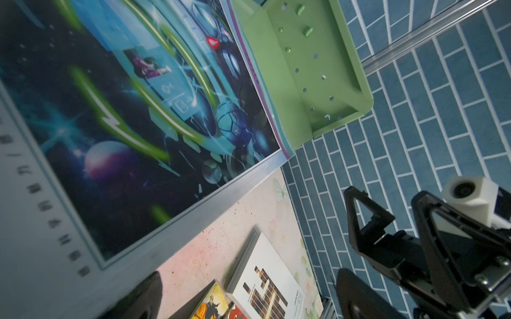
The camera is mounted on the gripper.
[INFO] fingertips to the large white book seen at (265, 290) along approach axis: 21.9 centimeters
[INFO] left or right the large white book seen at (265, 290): right
